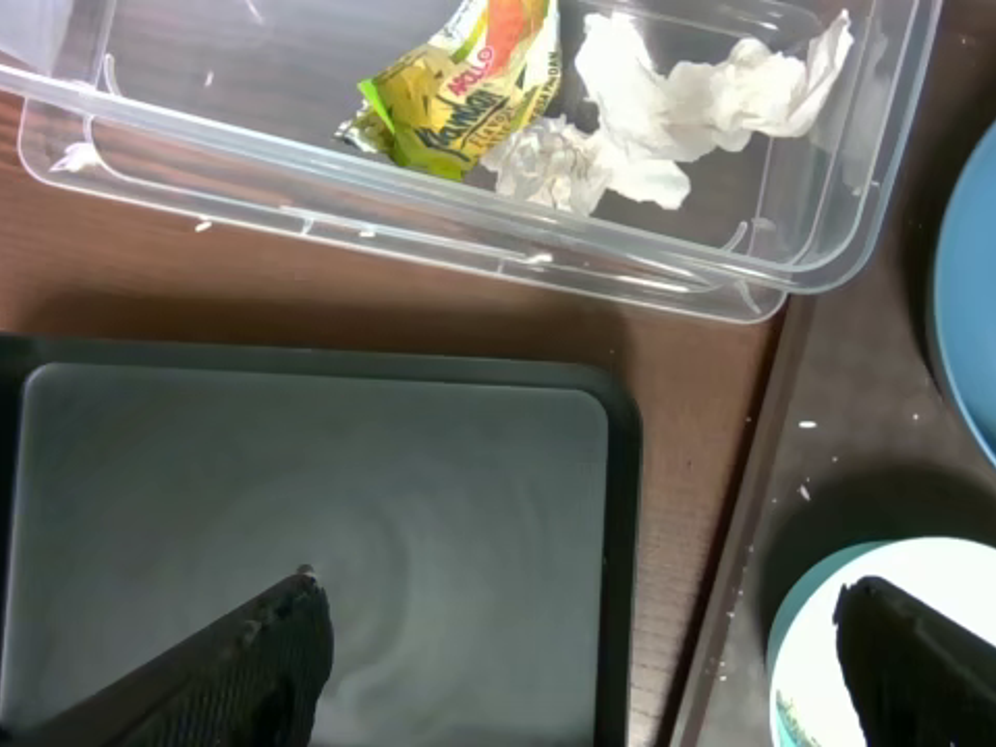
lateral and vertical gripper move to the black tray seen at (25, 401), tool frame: left: 24 centimeters, down: 6 centimeters
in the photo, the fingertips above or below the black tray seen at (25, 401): below
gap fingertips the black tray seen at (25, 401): 30 centimeters
